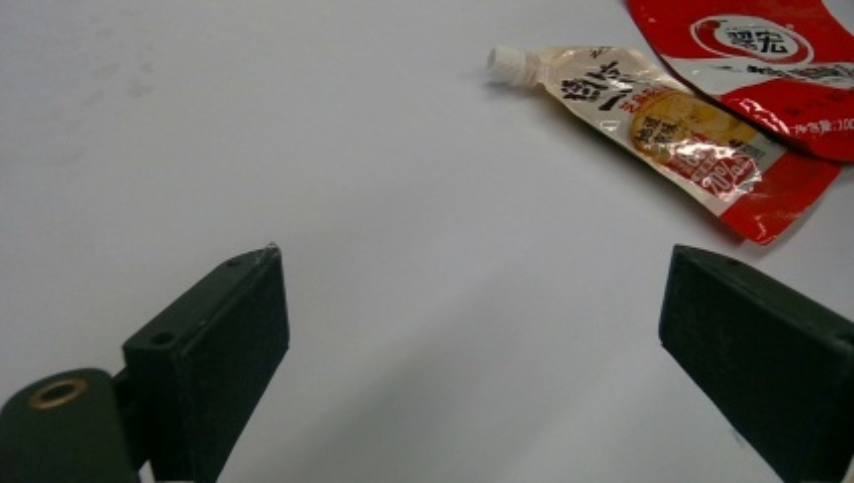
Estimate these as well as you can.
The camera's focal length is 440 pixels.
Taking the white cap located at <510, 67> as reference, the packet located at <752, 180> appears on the right side in the photo.
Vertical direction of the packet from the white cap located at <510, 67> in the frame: down
